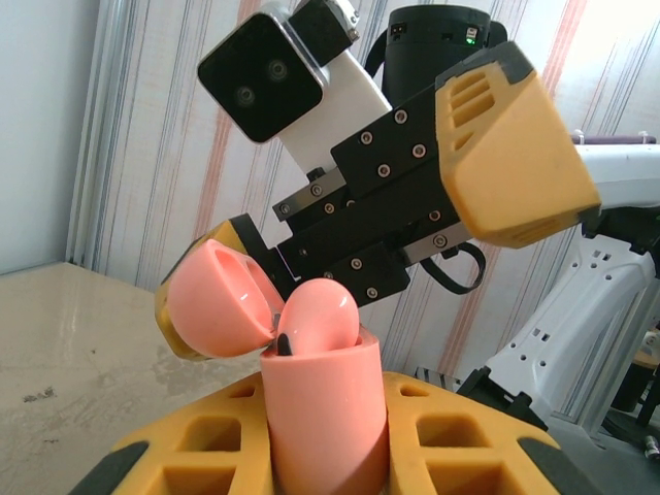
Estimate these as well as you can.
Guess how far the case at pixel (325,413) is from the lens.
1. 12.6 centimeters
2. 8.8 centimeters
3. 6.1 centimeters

3.

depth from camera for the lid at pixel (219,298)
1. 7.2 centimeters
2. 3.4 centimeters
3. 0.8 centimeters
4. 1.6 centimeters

1.

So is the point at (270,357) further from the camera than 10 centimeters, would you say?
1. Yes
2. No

2.

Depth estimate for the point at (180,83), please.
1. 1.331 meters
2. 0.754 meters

2.

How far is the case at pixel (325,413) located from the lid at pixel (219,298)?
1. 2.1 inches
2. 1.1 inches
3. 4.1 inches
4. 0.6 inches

2.

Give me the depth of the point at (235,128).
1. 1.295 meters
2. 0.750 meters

2.

